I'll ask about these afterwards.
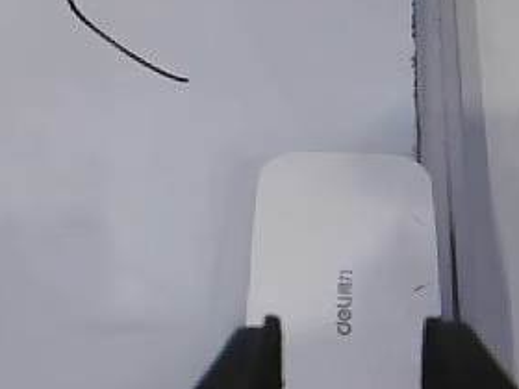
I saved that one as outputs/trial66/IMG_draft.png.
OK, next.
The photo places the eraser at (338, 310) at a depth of 28.4 cm.
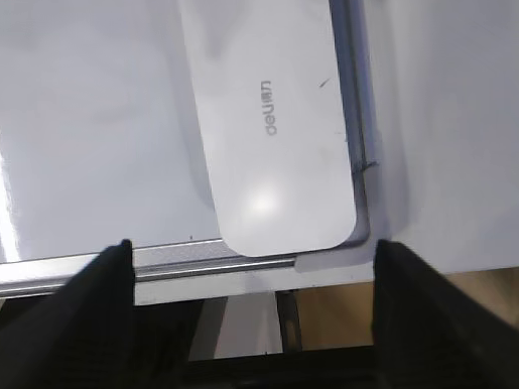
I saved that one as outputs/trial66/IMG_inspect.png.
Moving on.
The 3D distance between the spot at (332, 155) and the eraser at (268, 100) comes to 3.5 cm.
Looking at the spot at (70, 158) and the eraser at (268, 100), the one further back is the spot at (70, 158).
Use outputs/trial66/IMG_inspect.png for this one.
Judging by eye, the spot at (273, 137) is 20.7 cm from the camera.
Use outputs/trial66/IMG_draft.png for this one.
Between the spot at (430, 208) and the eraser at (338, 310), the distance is 5.2 cm.
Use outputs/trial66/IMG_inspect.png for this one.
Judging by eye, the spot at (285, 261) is 25.3 cm from the camera.
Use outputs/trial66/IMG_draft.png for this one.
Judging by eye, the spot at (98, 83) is 37.9 cm from the camera.
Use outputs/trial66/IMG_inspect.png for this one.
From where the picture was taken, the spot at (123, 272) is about 11.3 cm away.
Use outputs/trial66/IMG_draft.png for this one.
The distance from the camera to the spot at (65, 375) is 31.3 cm.
